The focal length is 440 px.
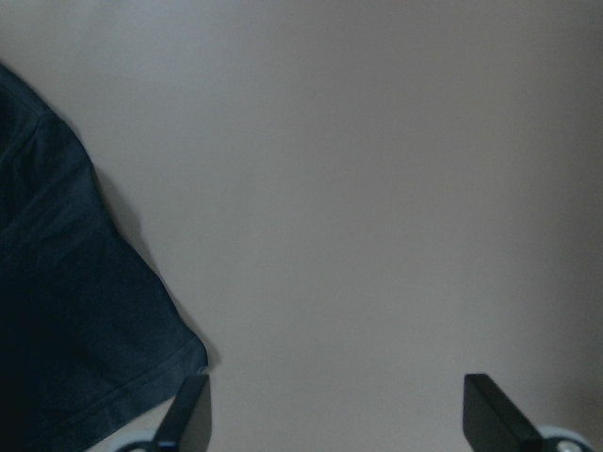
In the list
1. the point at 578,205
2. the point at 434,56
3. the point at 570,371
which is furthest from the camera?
the point at 434,56

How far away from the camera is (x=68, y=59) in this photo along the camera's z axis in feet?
1.352

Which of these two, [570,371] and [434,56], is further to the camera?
[434,56]

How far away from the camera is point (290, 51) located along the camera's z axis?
0.394 m

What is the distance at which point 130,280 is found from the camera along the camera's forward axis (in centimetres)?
33.4

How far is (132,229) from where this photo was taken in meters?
0.355

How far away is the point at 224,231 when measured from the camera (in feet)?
1.145

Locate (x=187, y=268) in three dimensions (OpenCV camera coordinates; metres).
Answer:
(-0.089, 0.035, 0.340)

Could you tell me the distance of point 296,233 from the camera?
1.134 feet

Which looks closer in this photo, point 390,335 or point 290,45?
point 390,335

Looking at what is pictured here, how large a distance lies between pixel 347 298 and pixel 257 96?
0.194 m

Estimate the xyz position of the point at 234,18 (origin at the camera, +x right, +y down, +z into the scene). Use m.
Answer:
(-0.064, -0.192, 0.406)

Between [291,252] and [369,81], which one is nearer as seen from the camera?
[291,252]

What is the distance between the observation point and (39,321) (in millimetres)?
333

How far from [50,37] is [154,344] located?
317 millimetres

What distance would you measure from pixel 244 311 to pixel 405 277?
0.125 metres

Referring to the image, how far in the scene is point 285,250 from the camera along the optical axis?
1.115ft

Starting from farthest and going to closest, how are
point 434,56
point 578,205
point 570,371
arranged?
1. point 434,56
2. point 578,205
3. point 570,371

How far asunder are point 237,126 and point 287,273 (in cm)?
13.9

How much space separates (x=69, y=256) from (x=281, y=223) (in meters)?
0.170

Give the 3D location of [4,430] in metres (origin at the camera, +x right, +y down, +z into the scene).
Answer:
(-0.214, 0.148, 0.309)

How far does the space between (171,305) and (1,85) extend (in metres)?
0.266

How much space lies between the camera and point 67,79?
407 mm
